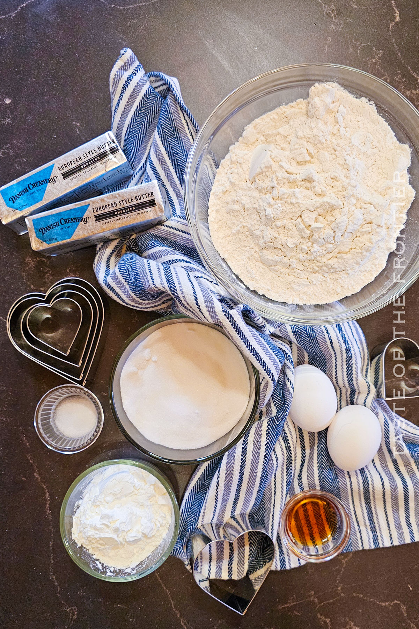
How long is the stick of butter in wrapper seen at (98, 219), measured along its longest visible side? Use a full sentence.
Answer: The estimated length of the stick of butter in wrapper seen at (98, 219) is 4.7 in.
Guess how far the stick of butter in wrapper seen at (98, 219) is from the lens. Use a full sentence.
Answer: The depth at the stick of butter in wrapper seen at (98, 219) is 16.4 in.
Across, is the small glass bowl of powdered sugar seen at (120, 519) bigger than 3 in? Yes or no?
Answer: yes
